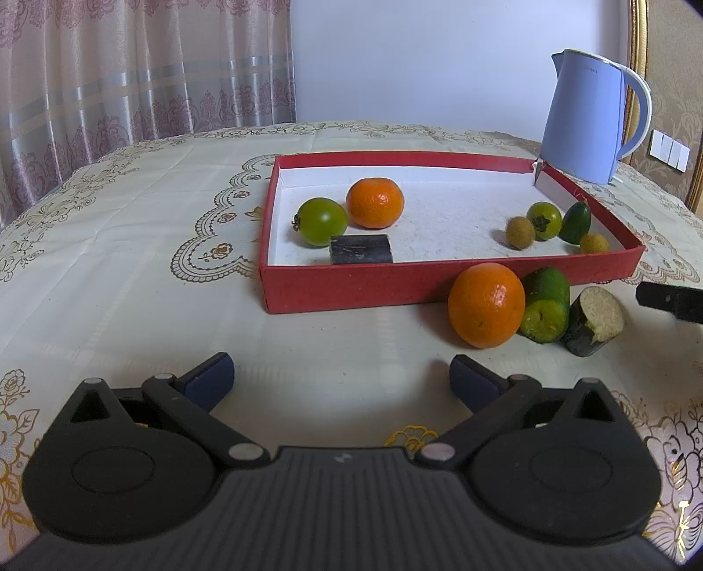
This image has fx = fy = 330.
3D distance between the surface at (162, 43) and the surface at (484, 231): 96 centimeters
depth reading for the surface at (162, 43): 64 centimeters
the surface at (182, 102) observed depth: 77 centimeters
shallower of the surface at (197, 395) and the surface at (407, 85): The surface at (197, 395)
